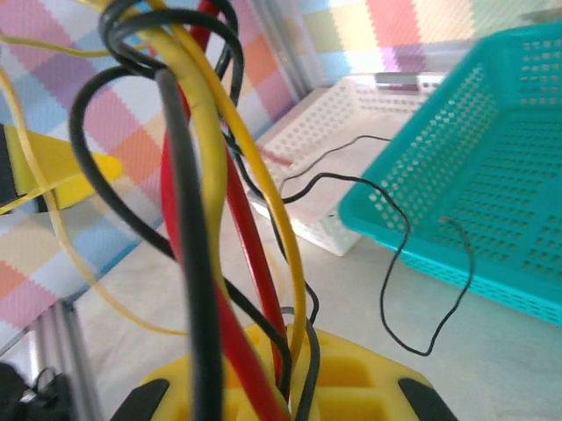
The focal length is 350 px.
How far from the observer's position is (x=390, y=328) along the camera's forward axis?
343 millimetres

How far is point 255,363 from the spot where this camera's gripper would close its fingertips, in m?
0.033

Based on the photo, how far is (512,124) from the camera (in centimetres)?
45.3

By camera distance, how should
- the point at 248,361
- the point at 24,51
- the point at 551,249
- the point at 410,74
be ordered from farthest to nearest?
the point at 24,51 → the point at 410,74 → the point at 551,249 → the point at 248,361

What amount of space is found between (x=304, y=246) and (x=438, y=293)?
184 millimetres

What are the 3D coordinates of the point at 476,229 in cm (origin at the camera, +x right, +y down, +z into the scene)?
(21.5, 1.9, 36.9)

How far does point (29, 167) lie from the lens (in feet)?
0.561

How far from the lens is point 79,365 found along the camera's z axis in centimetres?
51.9

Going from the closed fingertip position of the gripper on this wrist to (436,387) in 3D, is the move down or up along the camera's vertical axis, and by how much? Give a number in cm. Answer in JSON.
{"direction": "down", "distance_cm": 11.4}

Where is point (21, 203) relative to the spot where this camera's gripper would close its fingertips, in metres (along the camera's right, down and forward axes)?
(-0.129, -0.039, 0.078)

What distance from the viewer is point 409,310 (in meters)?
0.346

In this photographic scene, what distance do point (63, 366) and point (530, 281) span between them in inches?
24.36

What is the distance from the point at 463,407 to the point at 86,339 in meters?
0.541

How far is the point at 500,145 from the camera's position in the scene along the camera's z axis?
1.444ft

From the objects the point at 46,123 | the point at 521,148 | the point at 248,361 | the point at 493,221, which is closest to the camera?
the point at 248,361

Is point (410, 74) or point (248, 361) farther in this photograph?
point (410, 74)

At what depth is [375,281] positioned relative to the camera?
388 millimetres

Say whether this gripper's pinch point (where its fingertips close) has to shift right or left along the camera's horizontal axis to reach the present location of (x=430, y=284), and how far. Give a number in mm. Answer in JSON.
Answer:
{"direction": "right", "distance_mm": 158}

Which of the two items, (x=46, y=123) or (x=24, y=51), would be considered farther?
(x=46, y=123)

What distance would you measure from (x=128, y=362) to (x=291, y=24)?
727 mm

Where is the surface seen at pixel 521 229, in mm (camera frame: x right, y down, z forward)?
(247, 18, 346)

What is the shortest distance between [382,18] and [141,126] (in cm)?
48.9

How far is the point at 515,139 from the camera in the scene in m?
0.433

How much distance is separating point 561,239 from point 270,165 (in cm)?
38.1

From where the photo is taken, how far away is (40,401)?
0.461 meters

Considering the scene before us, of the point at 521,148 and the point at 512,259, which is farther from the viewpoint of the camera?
the point at 521,148

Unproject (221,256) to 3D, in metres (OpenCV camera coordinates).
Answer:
(-0.087, 0.071, 0.545)
